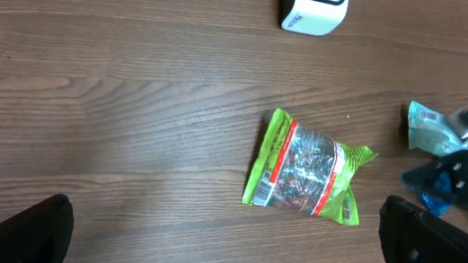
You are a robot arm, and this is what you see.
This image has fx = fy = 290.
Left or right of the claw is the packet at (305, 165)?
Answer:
Pretty sure it's right.
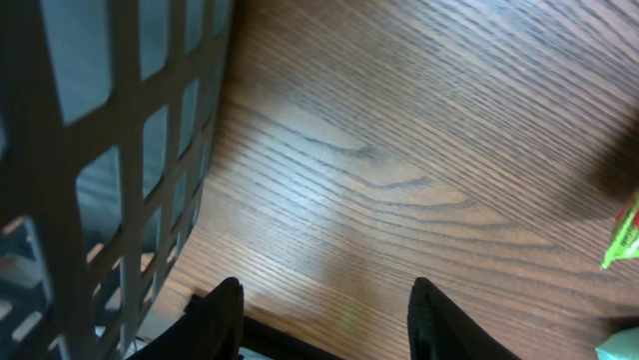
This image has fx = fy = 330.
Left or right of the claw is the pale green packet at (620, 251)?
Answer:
Pretty sure it's right.
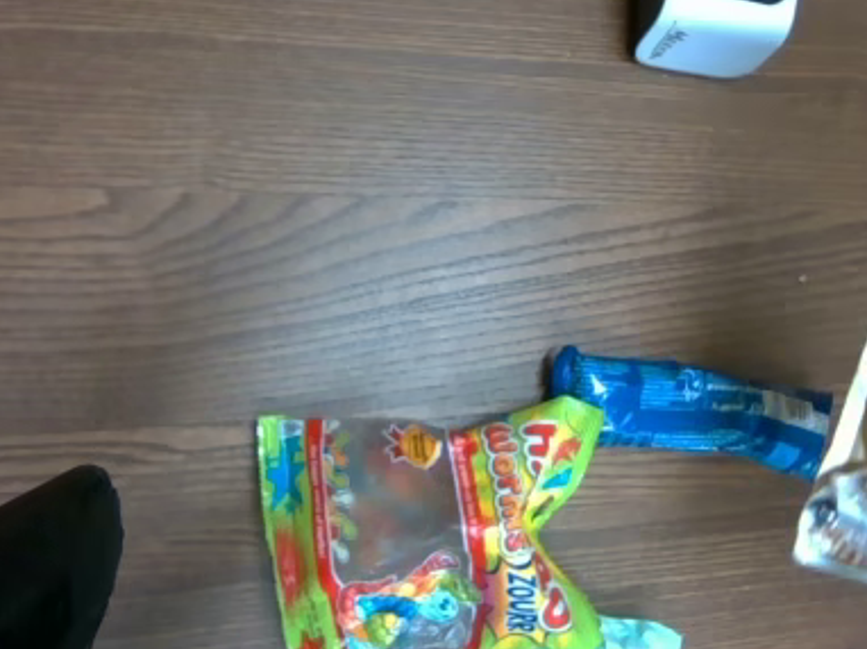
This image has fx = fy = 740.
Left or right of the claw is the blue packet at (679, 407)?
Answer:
Pretty sure it's right.
